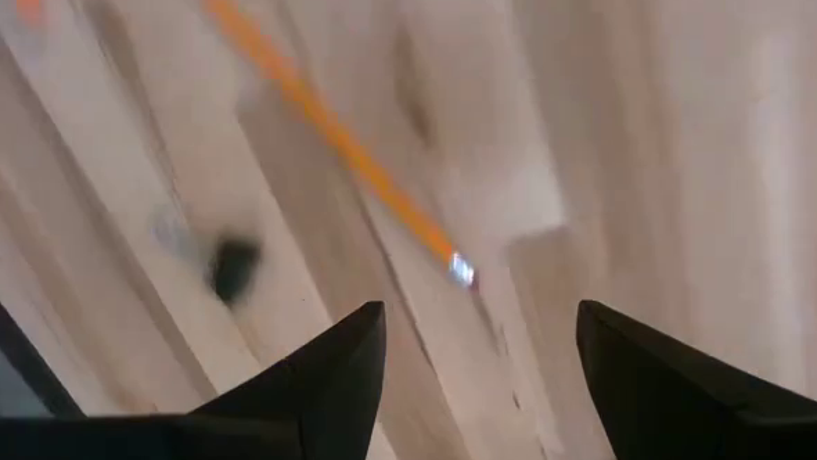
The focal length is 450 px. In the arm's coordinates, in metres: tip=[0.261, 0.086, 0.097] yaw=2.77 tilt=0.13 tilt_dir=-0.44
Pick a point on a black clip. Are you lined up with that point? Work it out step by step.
Black clip: at (233, 268)
Spot straight below the gripper: (499, 202)
Offset right in the image ≈ -0.132 m
Offset up in the image ≈ -0.038 m
Image right, in the arm's axes = (cos(yaw), sin(yaw)) = (cos(2.77), sin(2.77)) = (-0.932, 0.363)
Image up, in the arm's axes = (-sin(yaw), cos(yaw)) = (-0.363, -0.932)
Move = offset right × image right + offset up × image up = -0.132 × (-0.932, 0.363) + (-0.038) × (-0.363, -0.932) = (0.137, -0.012) m
New position = tip + move = (0.261, 0.086) + (0.137, -0.012) = (0.398, 0.074) m
Length of the move = √(0.137² + (-0.012)²) = 0.138 m
Lined up (within 0.02 m)? 0.138 ≥ 0.02, so no
